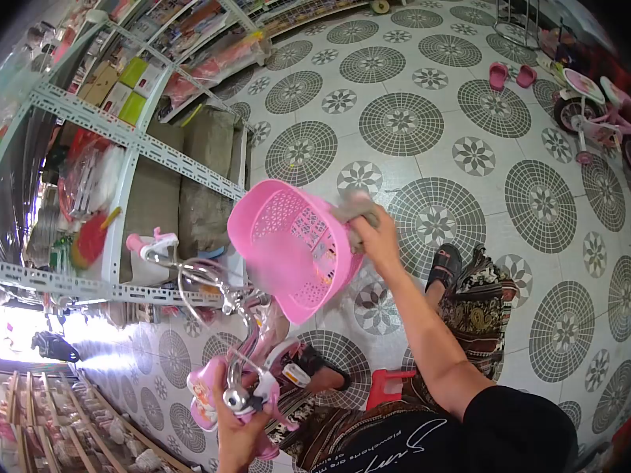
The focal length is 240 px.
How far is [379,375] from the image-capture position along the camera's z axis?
698 millimetres

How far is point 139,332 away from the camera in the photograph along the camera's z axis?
1425 millimetres

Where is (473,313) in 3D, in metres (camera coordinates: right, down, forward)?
(0.259, 0.120, 0.317)

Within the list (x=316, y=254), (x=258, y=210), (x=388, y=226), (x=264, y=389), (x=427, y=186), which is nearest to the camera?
(x=264, y=389)

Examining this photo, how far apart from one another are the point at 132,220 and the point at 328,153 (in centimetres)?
88.3

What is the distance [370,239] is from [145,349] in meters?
1.869

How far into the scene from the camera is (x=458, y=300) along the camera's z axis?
13.98 inches

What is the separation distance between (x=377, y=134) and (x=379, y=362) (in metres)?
0.933

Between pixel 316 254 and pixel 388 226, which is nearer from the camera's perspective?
pixel 388 226

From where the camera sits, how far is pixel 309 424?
42.2 cm

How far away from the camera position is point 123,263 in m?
0.625

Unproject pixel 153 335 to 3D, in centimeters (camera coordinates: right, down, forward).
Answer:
(-114.2, 68.0, 131.7)

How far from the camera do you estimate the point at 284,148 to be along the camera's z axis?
118.5 cm

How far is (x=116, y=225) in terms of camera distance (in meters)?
0.494

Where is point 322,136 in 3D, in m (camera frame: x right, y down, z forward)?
(0.038, -0.486, 1.101)

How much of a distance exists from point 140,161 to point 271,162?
2.144 feet

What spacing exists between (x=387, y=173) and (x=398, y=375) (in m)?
0.752

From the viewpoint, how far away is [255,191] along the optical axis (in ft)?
1.422

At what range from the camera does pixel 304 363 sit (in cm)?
81.7

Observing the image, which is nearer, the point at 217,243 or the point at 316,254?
the point at 316,254

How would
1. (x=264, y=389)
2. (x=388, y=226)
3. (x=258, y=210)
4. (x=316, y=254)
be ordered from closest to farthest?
1. (x=264, y=389)
2. (x=388, y=226)
3. (x=258, y=210)
4. (x=316, y=254)

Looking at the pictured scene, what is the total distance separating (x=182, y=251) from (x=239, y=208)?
0.531 metres

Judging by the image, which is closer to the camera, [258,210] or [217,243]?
[258,210]
